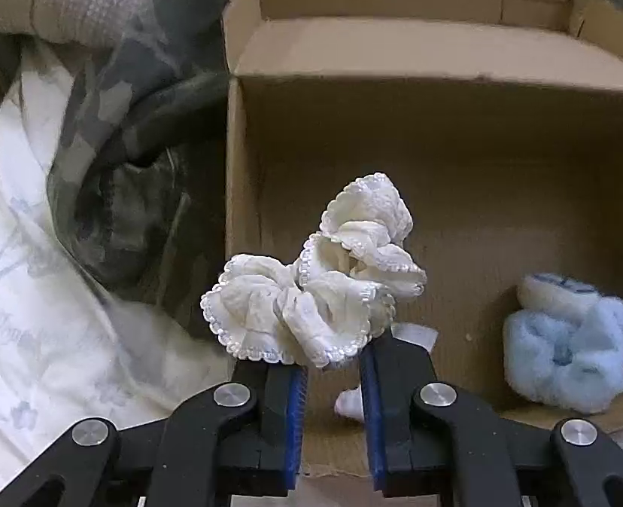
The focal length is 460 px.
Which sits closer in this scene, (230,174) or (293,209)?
(230,174)

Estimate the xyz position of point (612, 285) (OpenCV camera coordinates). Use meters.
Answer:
(0.223, 0.032, 0.295)

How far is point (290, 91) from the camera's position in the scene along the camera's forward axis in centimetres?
22.0

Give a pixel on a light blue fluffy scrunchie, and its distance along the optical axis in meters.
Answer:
(567,341), 0.251 meters

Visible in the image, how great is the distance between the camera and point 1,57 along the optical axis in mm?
400

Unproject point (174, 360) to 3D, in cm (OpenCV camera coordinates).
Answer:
(-8.9, 7.1, 28.8)

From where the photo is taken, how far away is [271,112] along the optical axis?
9.47 inches

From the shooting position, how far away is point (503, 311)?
29.3 cm

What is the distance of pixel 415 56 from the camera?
9.34 inches

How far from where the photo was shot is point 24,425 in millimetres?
254

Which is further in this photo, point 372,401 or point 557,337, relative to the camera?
point 557,337

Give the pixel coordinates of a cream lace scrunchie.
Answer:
(330, 273)

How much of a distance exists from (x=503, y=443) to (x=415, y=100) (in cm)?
19.9

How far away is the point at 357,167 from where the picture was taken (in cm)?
31.1

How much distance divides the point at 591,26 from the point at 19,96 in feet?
1.859

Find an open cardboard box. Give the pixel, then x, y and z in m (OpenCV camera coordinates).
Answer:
(458, 123), at (0.088, -0.076, 0.260)

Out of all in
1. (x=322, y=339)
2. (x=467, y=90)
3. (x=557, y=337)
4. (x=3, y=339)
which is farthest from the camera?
(x=3, y=339)

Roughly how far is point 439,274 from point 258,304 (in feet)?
0.734

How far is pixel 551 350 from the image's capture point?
0.251m

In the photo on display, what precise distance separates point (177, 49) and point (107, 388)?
0.848 feet
